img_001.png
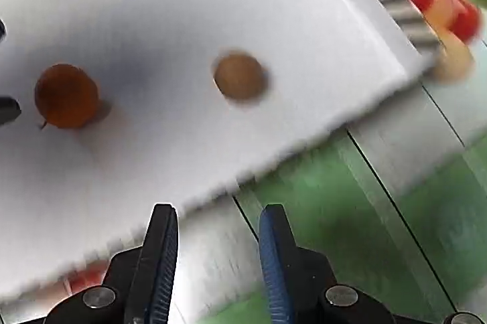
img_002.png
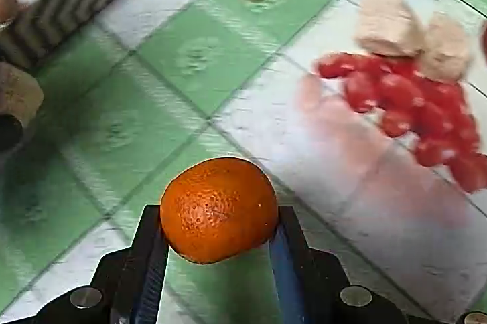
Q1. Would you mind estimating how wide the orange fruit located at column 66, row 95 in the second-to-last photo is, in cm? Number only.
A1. 3.3

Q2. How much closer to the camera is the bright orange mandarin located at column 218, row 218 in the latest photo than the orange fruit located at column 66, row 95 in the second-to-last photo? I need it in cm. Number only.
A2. 7.8

